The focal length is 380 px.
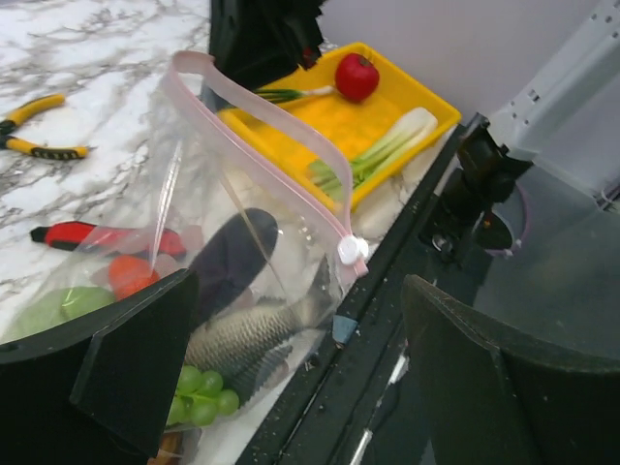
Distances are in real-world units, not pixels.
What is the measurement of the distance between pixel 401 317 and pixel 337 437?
164 millimetres

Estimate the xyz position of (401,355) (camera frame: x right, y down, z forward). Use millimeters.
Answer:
(104, 138, 443)

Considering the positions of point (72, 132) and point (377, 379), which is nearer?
point (377, 379)

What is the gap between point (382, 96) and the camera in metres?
0.736

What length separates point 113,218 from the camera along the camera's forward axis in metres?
0.442

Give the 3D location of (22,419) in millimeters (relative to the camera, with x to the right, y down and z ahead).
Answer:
(-48, 30, 62)

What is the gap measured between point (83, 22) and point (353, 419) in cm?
73.4

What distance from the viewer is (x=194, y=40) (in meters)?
0.686

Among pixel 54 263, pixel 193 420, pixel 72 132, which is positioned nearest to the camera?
pixel 193 420

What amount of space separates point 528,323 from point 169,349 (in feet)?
1.739

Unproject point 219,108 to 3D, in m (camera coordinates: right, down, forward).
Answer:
(-0.075, -0.103, 0.303)

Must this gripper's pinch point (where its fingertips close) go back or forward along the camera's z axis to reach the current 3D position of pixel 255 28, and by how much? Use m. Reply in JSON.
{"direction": "forward", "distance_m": 0.104}

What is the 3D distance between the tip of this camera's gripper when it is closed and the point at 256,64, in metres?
0.200

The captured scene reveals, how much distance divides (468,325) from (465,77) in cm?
79.9

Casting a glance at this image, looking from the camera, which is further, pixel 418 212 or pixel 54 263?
pixel 418 212

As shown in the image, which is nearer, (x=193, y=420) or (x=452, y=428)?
(x=452, y=428)

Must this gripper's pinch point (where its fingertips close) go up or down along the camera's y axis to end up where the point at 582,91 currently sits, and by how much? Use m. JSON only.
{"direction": "up", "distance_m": 0.176}

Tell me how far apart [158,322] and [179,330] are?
0.019m

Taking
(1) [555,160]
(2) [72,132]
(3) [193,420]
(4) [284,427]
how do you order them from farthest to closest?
(1) [555,160], (2) [72,132], (4) [284,427], (3) [193,420]

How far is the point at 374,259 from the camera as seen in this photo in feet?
1.689

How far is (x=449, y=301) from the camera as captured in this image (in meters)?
0.111

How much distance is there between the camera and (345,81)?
66.7 centimetres

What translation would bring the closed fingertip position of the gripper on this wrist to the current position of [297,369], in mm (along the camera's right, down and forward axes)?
(-9, 122, 253)

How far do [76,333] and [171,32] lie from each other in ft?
2.440

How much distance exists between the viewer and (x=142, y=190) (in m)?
0.474

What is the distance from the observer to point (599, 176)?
0.732 meters

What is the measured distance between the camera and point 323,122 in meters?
0.645
